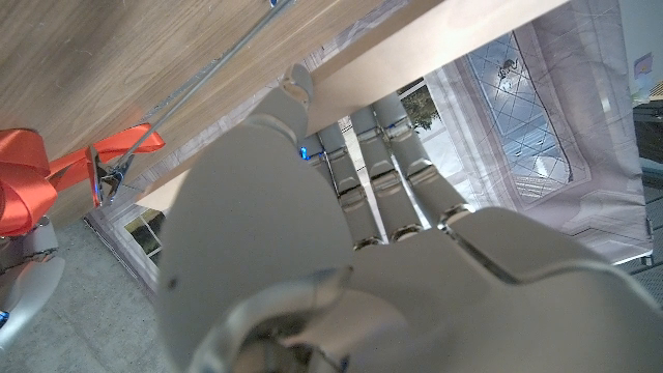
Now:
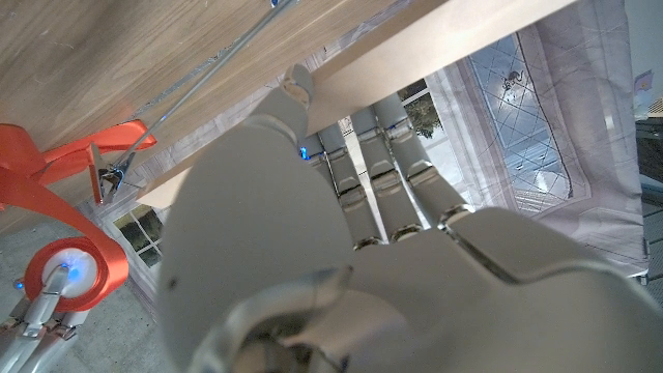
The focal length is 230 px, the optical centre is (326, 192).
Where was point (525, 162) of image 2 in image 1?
[524, 148]
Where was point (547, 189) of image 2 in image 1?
[547, 173]
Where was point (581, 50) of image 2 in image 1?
[574, 35]
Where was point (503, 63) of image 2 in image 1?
[498, 52]
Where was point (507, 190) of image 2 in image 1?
[506, 176]
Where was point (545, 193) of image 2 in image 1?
[545, 178]
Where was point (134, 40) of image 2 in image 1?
[145, 45]
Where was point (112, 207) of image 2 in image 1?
[122, 212]
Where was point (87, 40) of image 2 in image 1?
[104, 47]
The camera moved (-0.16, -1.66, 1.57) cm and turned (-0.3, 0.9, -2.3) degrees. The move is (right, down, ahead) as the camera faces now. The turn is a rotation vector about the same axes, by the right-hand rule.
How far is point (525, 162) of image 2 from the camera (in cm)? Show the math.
In image 1: (524, 148)
Lens distortion: small
Corrected for the turn = (524, 148) rotated by (0.3, -0.9, 2.3) degrees = (520, 155)
Parallax in y = 155 - 162 = -7 px, too small to triangulate
Depth ~ 58.0 cm
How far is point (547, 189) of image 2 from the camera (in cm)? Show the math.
In image 1: (547, 173)
Lens distortion: small
Corrected for the turn = (547, 173) rotated by (0.3, -0.9, 2.3) degrees = (541, 181)
Parallax in y = 181 - 189 = -8 px, too small to triangulate
Depth ~ 58.9 cm
